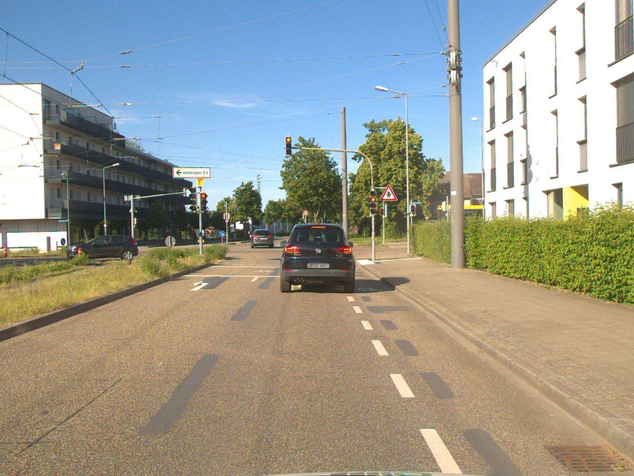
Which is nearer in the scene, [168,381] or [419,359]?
[168,381]

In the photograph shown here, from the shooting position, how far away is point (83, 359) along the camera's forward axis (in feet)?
25.1

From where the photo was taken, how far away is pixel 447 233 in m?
24.9

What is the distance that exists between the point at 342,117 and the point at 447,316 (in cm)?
5377

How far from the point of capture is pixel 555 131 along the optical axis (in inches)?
914

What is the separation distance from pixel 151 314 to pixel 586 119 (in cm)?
1587

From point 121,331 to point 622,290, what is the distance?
8521 millimetres

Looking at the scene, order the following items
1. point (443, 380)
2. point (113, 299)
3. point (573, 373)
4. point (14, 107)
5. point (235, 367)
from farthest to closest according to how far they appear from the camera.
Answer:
point (14, 107), point (113, 299), point (235, 367), point (443, 380), point (573, 373)

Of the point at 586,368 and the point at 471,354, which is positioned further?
the point at 471,354

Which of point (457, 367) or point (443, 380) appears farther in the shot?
point (457, 367)

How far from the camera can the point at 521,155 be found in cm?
2659

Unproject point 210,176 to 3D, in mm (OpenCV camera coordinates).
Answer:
(-5083, -2772, 30730)

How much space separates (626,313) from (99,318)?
28.1 feet

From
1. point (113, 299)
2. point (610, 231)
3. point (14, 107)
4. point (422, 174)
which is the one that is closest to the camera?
point (610, 231)

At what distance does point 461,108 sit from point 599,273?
11311 millimetres

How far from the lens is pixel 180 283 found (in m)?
18.2

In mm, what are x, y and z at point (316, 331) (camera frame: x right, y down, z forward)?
(-14, 1338, 9654)

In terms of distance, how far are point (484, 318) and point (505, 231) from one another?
832 cm

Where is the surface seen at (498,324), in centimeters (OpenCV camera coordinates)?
(272, 124, 947)

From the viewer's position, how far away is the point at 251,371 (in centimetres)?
701

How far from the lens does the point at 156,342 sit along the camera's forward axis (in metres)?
8.77

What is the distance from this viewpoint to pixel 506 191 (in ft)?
94.0

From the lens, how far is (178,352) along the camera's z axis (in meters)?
8.06
